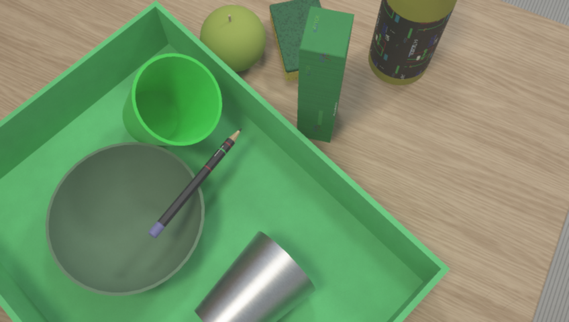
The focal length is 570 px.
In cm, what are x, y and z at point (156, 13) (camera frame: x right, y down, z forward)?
(-13.7, -15.8, 61.5)

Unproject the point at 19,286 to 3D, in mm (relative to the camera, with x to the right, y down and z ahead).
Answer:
(-264, 125, 571)

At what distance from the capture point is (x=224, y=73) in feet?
1.922

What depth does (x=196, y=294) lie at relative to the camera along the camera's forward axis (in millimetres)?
569

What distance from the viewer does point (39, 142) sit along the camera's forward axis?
2.035 ft

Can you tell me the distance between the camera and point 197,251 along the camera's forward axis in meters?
0.584

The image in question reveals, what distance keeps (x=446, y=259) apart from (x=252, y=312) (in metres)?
0.212

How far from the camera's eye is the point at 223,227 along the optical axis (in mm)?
593

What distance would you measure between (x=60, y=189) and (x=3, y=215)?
0.300 feet

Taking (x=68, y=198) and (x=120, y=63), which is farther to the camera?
(x=120, y=63)

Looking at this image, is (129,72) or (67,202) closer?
(67,202)

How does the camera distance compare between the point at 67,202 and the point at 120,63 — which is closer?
the point at 67,202

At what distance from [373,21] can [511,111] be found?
0.190m

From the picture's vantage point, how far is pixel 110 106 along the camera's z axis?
0.643 m

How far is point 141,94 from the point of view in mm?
597

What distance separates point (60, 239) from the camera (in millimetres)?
554

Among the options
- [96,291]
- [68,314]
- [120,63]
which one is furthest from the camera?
[120,63]

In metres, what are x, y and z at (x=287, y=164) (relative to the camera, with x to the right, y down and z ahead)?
(0.003, 0.004, 0.617)

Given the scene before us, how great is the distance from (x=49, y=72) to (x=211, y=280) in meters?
0.311

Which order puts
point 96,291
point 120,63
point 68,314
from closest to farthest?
point 96,291 < point 68,314 < point 120,63

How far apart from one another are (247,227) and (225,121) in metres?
0.124

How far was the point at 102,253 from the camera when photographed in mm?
578

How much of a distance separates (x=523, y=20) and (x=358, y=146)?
25.9cm
